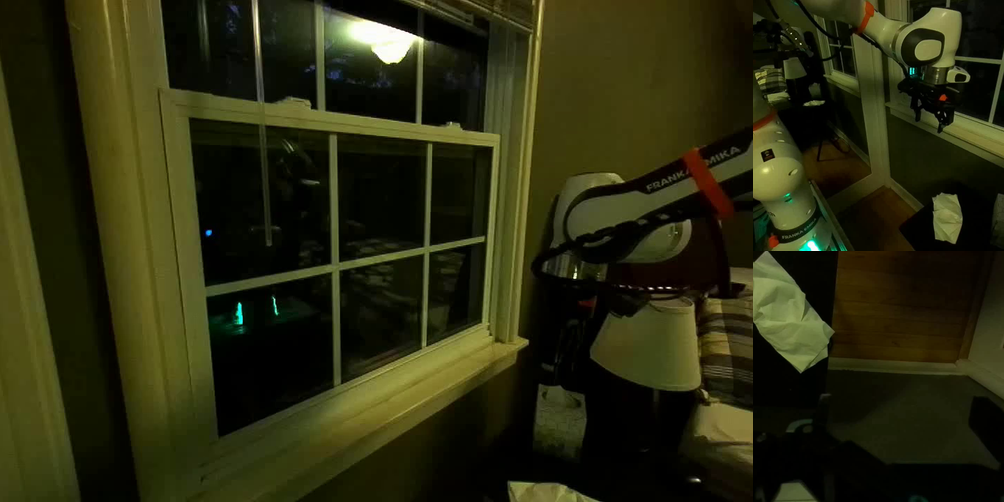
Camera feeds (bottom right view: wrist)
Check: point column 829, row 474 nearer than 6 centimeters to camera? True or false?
false

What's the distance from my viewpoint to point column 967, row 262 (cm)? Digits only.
95.4

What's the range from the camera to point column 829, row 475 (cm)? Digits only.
9.3

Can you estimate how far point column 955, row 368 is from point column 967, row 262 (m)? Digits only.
0.443

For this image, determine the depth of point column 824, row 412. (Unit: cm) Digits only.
13.4

